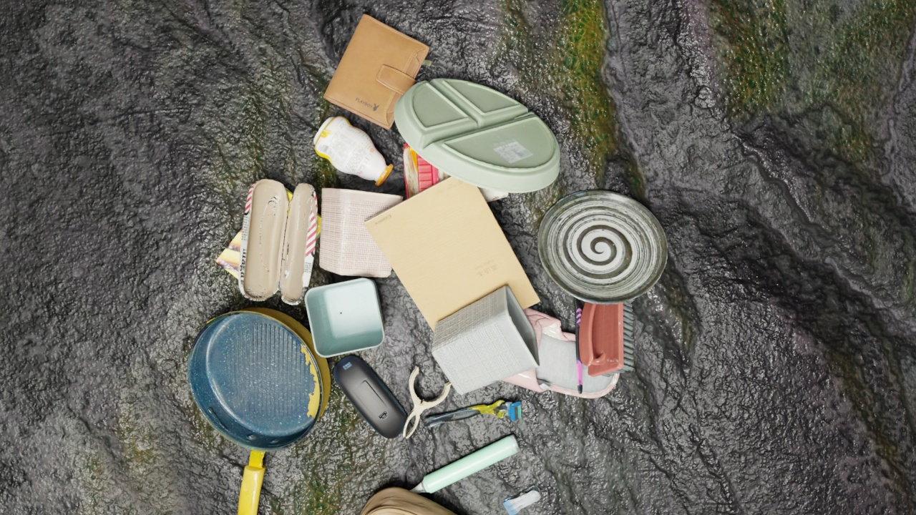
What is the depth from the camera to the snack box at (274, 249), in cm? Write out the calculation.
Edge pixels: (266, 178), (266, 300)
Actual size parallel to the image plane ≈ 16.9 cm
Apparent size = 300 − 178 = 122 px
Focal length ≈ 660 px
Depth = focal length × actual size / apparent size = 660 × 16.9 / 122 = 91.4 cm
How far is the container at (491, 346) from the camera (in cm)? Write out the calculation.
Edge pixels: (440, 367), (528, 320)
Actual size parallel to the image plane ≈ 12.9 cm
Apparent size = √((528 − 440)² + (367 − 320)²) = 100 px
Depth = focal length × actual size / apparent size = 660 × 12.9 / 100 = 85.1 cm
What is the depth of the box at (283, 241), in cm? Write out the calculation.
Edge pixels: (274, 180), (262, 301)
Actual size parallel to the image plane ≈ 16.0 cm
Apparent size = √((274 − 262)² + (301 − 180)²) = 122 px
Depth = focal length × actual size / apparent size = 660 × 16.0 / 122 = 86.6 cm
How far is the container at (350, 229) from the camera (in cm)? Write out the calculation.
Edge pixels: (360, 190), (360, 276)
Actual size parallel to the image plane ≈ 11.6 cm
Apparent size = 276 − 190 = 86 px
Depth = focal length × actual size / apparent size = 660 × 11.6 / 86 = 89.0 cm
